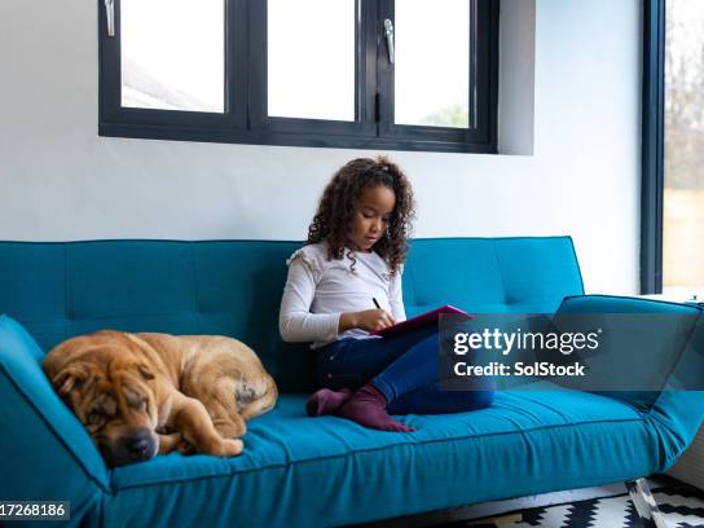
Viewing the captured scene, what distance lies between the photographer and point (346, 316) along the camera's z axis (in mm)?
2120

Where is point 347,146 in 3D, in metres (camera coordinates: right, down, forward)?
(-0.02, -0.44, 2.91)

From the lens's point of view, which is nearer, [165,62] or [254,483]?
[254,483]

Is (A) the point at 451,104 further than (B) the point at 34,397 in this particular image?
Yes

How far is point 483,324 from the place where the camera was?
2.47 metres

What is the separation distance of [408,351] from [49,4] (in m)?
1.47

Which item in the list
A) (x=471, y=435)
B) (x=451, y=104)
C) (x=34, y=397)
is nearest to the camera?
(x=34, y=397)

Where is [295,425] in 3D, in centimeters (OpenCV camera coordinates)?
(-13, 37, 179)

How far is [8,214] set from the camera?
7.45 ft

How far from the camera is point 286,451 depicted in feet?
5.32

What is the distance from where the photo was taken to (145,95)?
8.53 ft

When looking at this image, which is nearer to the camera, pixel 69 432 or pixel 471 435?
pixel 69 432

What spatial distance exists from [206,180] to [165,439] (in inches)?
43.1

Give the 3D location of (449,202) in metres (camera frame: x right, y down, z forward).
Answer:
(0.37, -0.23, 2.92)

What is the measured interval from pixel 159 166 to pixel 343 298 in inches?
29.0

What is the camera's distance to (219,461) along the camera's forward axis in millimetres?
1563

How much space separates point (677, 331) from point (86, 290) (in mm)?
1607

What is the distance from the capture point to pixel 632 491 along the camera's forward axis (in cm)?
210

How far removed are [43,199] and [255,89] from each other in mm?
836

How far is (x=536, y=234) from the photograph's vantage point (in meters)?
3.10

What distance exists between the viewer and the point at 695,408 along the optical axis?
205 cm

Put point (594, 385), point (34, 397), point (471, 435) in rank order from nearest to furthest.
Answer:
point (34, 397) < point (471, 435) < point (594, 385)

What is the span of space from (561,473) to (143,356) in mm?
1026
